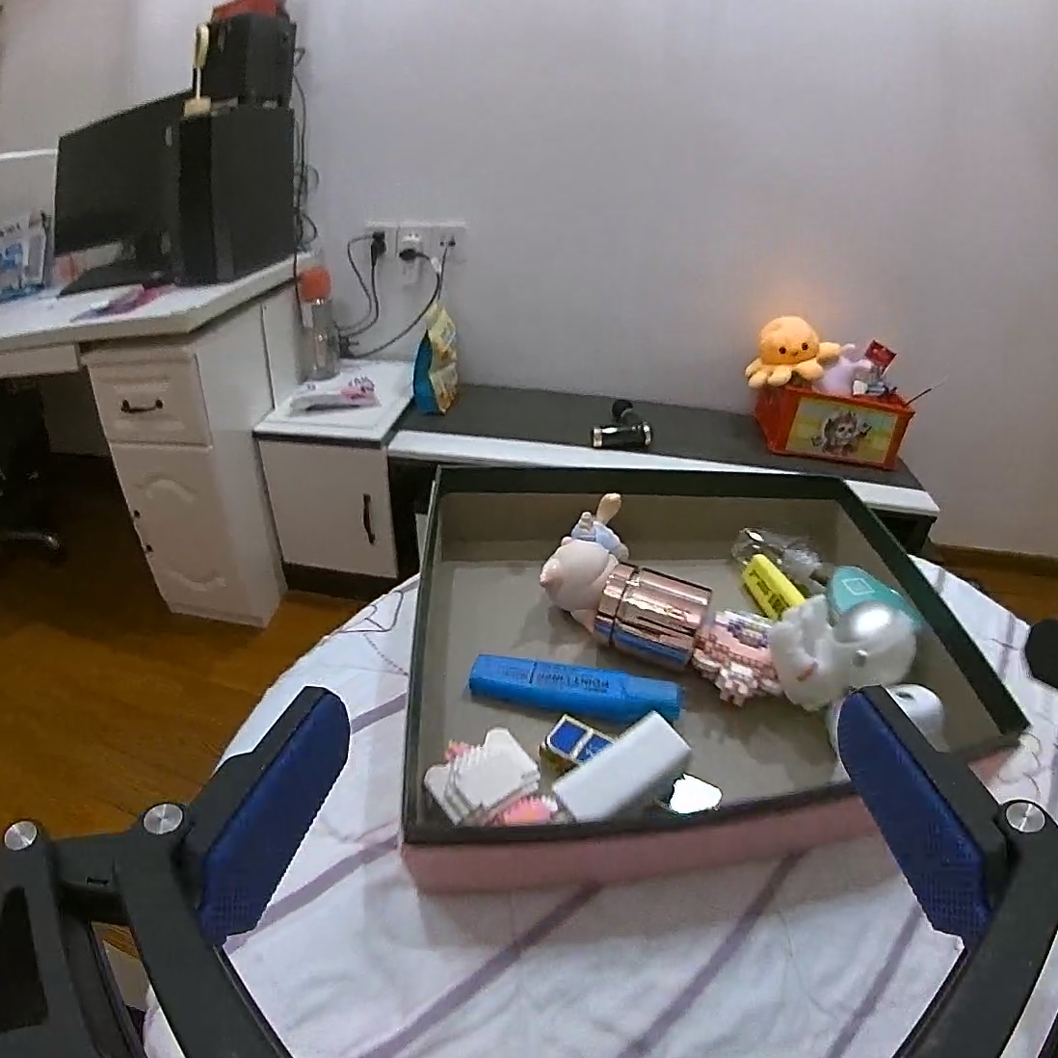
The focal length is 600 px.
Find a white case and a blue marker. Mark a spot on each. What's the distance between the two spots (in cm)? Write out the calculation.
White case: at (622, 779), depth ≈ 19.5 cm
Blue marker: at (574, 687), depth ≈ 27.2 cm
Difference across the image ≈ 2.2 cm
Depth difference = 27.2 - 19.5 = 7.7 cm
Distance = sqrt(difference across the image^2 + depth difference^2) = sqrt(2.2^2 + 7.7^2) = 8.0 cm
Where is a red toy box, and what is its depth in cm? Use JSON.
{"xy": [834, 427], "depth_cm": 120.8}
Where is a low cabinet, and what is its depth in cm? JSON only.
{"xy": [700, 436], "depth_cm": 127.2}
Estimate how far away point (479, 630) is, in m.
0.32
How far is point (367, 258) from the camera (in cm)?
122.5
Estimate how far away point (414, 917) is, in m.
0.18
